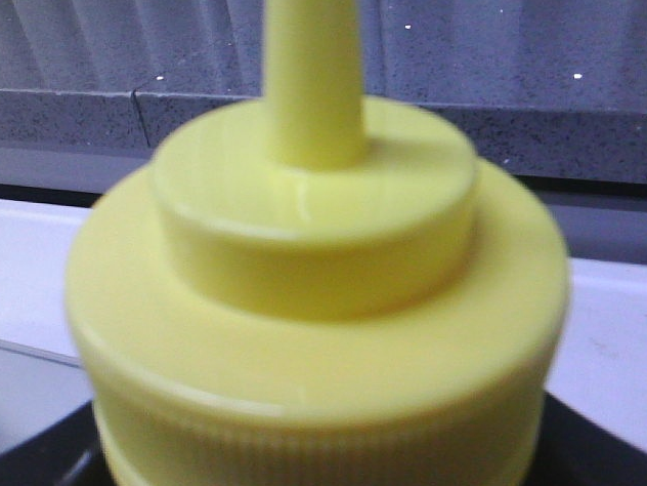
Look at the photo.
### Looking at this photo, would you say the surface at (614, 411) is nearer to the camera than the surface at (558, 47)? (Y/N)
Y

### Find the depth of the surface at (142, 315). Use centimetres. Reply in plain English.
About 6.2 centimetres from the camera.

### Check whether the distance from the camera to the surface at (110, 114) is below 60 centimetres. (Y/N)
Y

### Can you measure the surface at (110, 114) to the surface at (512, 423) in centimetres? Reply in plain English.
I get 33.1 centimetres.

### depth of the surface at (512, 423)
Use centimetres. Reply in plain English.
The surface at (512, 423) sits about 6.5 centimetres away.

